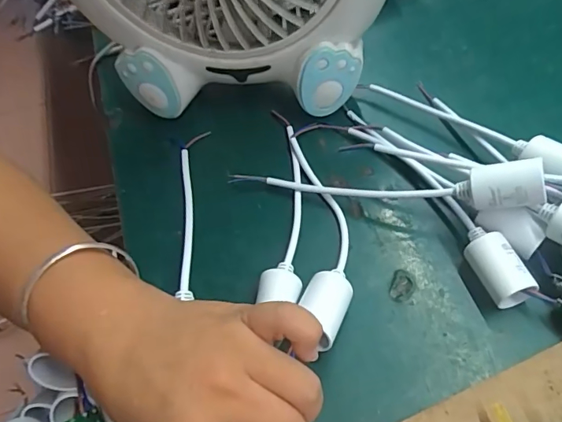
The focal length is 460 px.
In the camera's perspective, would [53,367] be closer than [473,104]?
Yes

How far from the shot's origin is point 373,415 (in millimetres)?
262

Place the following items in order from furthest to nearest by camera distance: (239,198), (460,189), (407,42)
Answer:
(407,42) > (239,198) > (460,189)

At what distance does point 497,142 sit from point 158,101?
0.881 ft

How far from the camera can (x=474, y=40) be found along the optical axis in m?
0.42

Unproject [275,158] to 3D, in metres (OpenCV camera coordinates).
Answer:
(-0.004, -0.042, 0.377)

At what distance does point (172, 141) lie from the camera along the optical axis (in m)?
0.40

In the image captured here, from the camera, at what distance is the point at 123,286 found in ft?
0.82

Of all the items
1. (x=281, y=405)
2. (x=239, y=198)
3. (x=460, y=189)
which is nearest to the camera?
(x=281, y=405)

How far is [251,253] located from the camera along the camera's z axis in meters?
0.33

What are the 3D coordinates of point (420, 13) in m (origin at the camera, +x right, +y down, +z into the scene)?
(0.139, -0.195, 0.458)

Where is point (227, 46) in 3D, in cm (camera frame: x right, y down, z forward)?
(-4.0, -12.7, 36.9)

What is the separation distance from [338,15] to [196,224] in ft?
0.60

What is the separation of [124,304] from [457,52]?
0.35m

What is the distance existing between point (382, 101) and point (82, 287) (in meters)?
0.27

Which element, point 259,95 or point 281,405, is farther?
point 259,95

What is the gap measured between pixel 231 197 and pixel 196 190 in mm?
30

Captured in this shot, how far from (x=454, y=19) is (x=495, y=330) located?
0.31 metres

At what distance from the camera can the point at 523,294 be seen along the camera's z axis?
27.7 cm

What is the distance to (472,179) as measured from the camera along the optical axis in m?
0.28

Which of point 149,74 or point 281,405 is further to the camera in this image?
point 149,74

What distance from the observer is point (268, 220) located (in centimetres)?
34.2

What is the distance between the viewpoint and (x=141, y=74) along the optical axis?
1.235 ft
